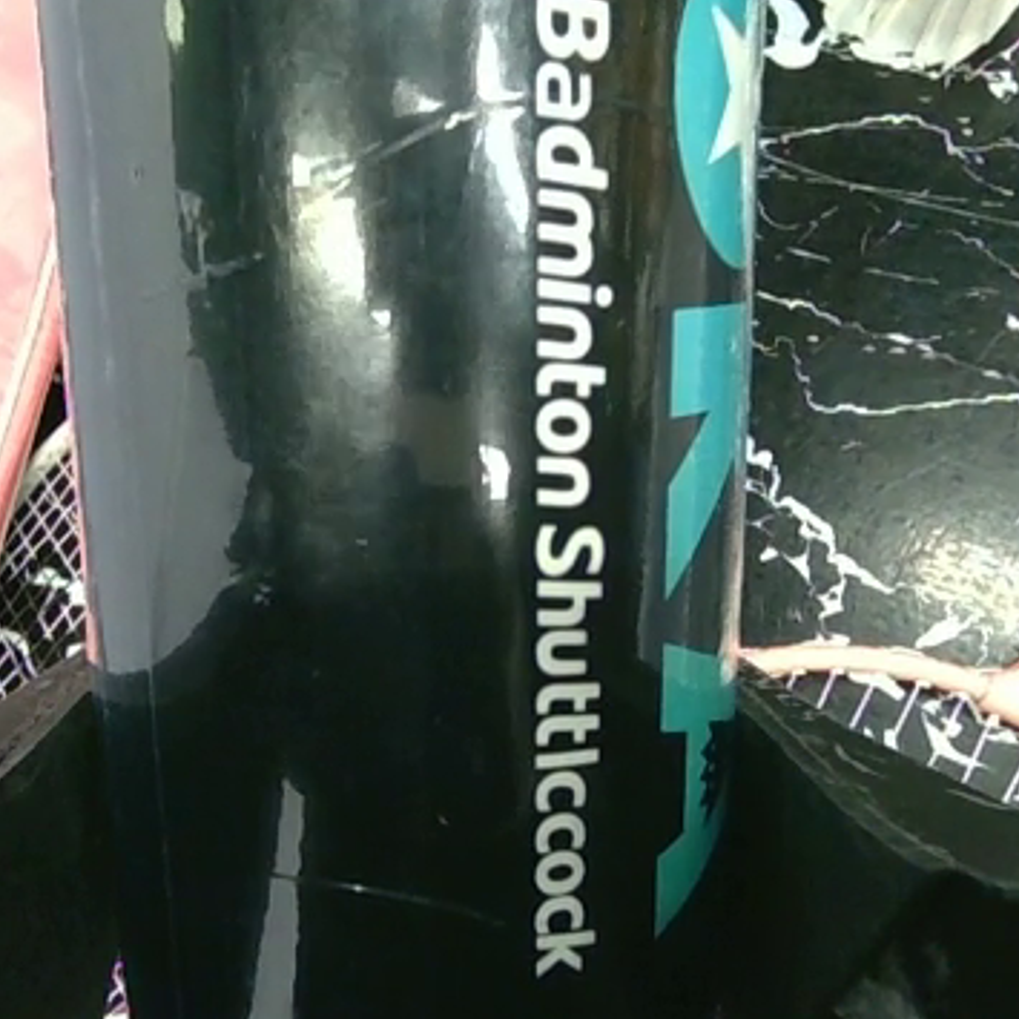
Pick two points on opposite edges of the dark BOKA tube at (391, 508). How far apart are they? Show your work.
Real span ≈ 5.7 cm
Endpoints: (84, 508), (736, 508)
Span in the image = 736 - 84 = 652 px
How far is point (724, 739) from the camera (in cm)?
10.7
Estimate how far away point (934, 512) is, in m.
0.292
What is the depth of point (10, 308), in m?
0.392
